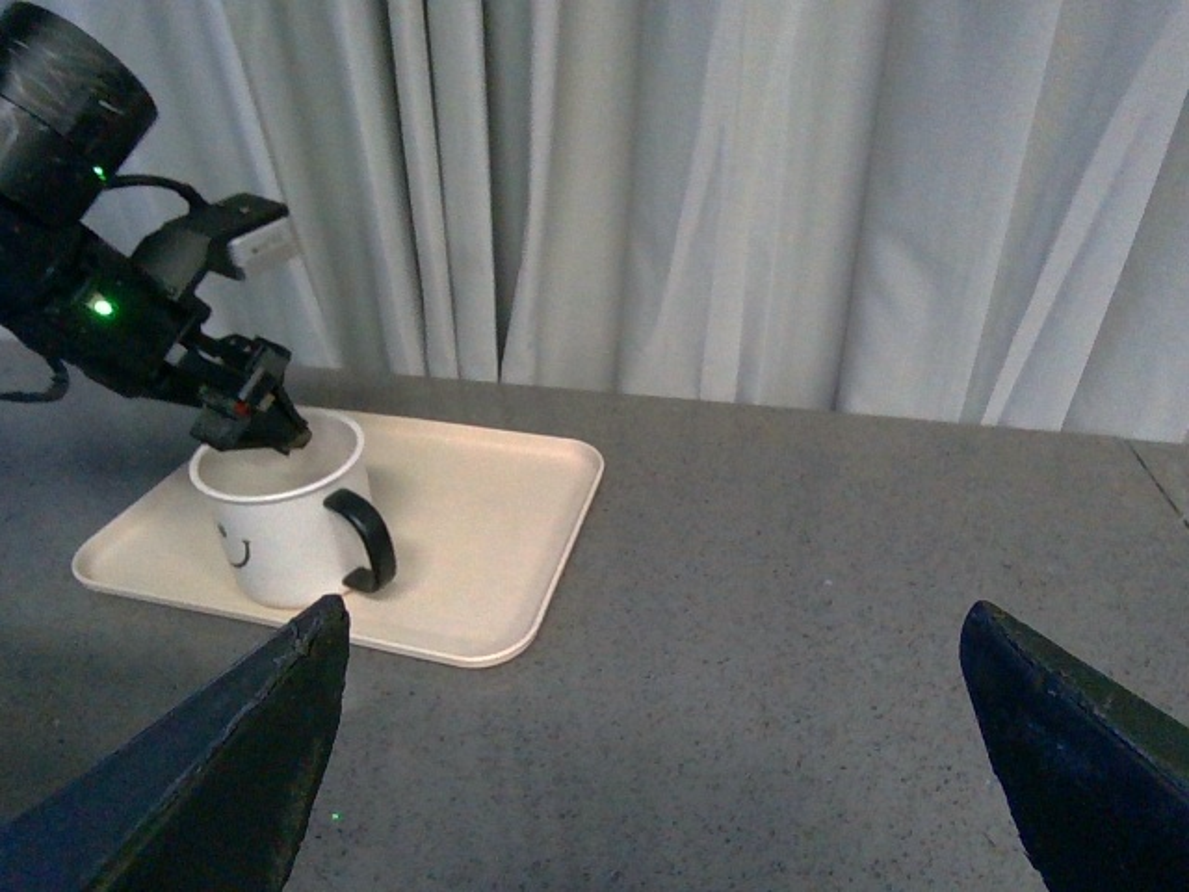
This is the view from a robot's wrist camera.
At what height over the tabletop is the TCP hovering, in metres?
0.238 meters

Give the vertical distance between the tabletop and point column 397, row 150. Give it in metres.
0.206 meters

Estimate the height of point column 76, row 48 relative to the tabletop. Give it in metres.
0.294 meters

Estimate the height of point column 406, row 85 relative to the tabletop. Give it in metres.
0.255 meters

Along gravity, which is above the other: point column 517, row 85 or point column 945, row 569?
point column 517, row 85

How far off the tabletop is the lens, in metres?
0.310 meters

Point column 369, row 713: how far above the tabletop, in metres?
0.000 meters

